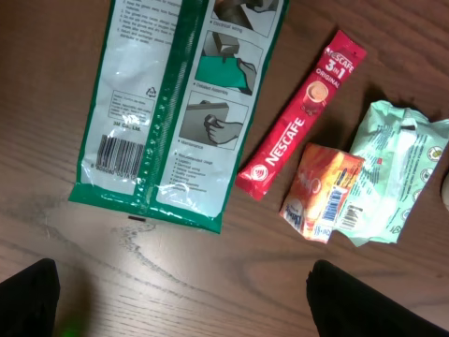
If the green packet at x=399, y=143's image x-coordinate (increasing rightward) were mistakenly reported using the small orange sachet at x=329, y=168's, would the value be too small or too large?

too small

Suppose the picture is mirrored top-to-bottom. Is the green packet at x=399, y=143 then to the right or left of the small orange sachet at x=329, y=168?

right

